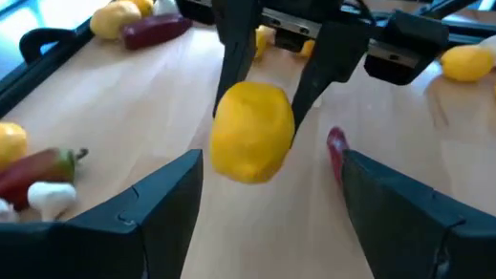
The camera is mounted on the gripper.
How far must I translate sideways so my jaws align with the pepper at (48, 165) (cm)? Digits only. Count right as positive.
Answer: -19.9
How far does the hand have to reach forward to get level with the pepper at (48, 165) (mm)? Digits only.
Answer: 160
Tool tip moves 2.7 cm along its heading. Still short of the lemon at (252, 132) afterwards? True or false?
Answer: True.
